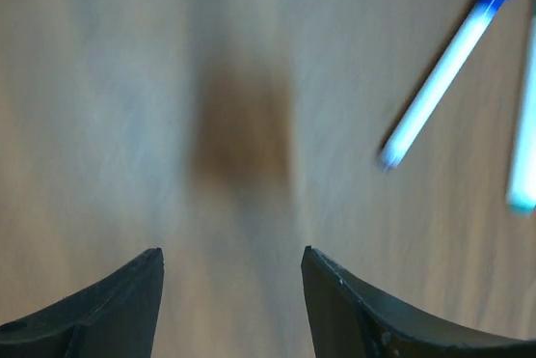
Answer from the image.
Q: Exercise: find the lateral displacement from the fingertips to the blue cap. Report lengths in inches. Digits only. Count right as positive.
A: 4.1
